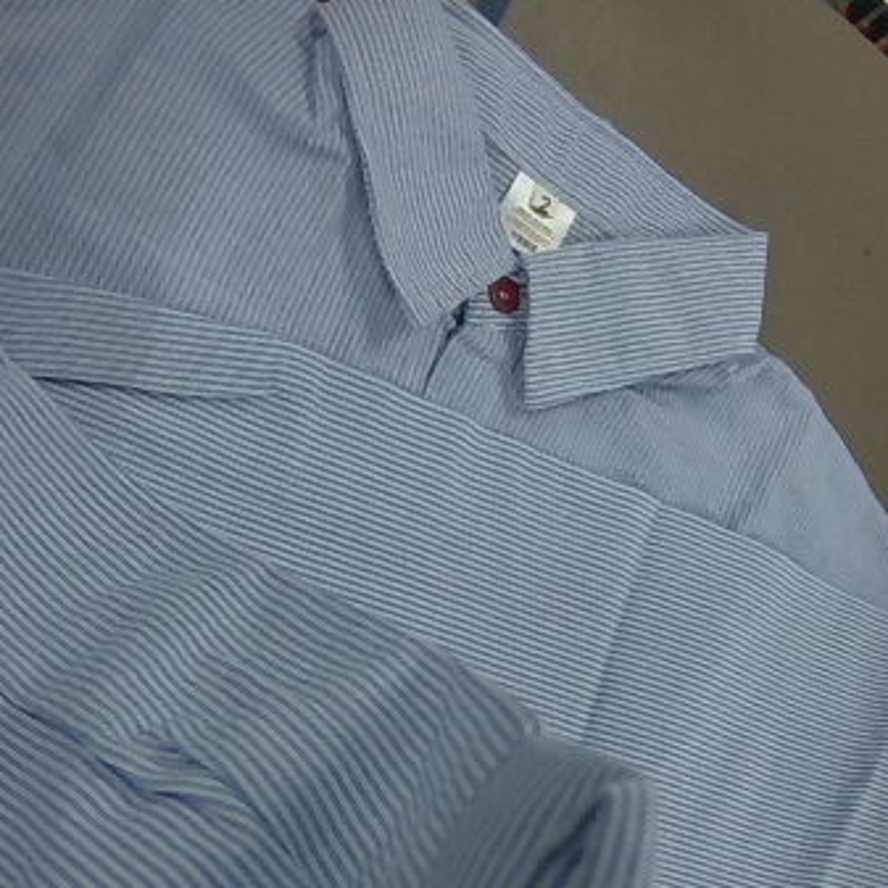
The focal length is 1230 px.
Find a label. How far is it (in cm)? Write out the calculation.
Location: (538, 217)
Edge pixels: (504, 201), (563, 236)
Size in the image = √((563 − 504)² + (236 − 201)²) = 69 px
Actual size ≈ 2.4 cm
Distance from the camera = focal length × actual size ÷ size in the image = 1230 × 2.4 ÷ 69 = 42.8 cm
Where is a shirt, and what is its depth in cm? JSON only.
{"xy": [64, 860], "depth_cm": 26.2}
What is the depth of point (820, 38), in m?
0.49
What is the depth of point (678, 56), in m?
0.46
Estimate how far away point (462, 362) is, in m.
0.41
